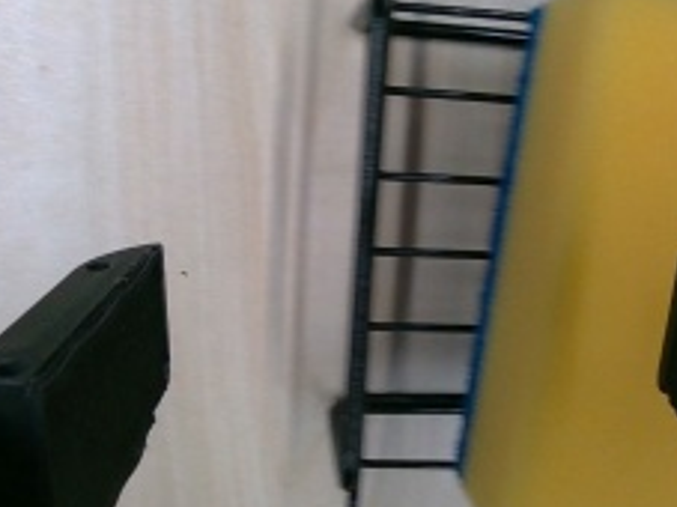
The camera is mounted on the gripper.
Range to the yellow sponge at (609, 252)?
I'd say 0.115 m.
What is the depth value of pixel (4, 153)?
About 0.164 m.
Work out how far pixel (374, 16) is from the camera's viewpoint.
About 0.161 m from the camera.
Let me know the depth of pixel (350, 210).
It's about 0.178 m away.
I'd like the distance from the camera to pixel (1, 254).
Depth: 0.170 m.
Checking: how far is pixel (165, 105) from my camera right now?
0.166 m, roughly.
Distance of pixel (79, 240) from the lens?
0.172 m.
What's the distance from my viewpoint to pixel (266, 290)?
0.181 m, roughly.
